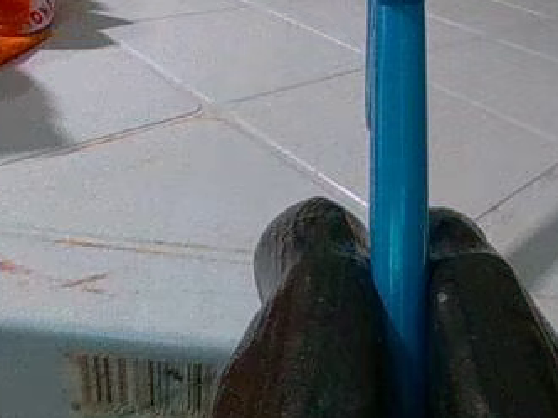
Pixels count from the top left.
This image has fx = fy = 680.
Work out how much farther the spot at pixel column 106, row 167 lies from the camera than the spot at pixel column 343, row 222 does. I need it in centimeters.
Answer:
12.1
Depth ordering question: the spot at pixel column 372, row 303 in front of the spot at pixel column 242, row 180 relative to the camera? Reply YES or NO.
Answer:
YES
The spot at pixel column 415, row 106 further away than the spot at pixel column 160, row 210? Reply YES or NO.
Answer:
NO
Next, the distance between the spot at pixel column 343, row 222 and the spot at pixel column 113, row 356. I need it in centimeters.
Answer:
7.6
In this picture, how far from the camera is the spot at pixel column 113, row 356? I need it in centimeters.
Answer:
14.4
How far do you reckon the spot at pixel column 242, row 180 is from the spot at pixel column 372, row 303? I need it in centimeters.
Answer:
14.3
